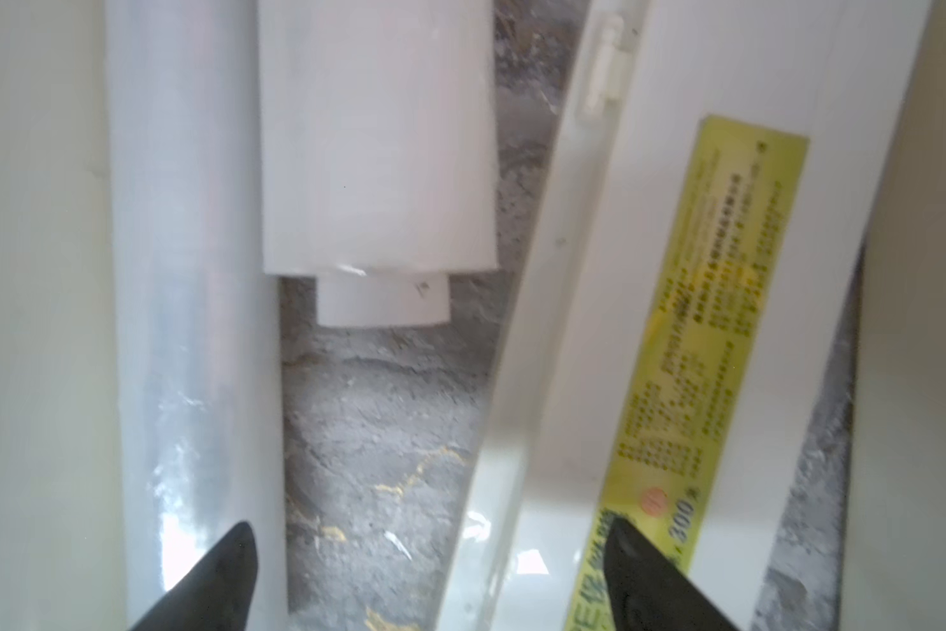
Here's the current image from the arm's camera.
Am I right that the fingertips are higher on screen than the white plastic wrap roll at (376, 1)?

No.

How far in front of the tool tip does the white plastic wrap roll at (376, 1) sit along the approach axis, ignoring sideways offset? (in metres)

0.069 metres.

